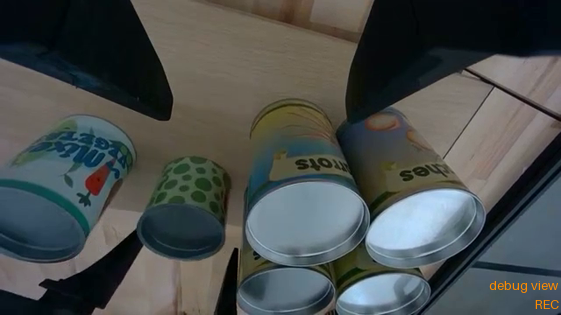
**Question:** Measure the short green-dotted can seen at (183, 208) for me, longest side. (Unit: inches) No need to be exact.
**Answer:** 3

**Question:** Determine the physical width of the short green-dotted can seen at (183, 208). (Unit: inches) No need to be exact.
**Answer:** 2

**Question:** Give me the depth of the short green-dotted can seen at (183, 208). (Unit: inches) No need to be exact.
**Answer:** 8

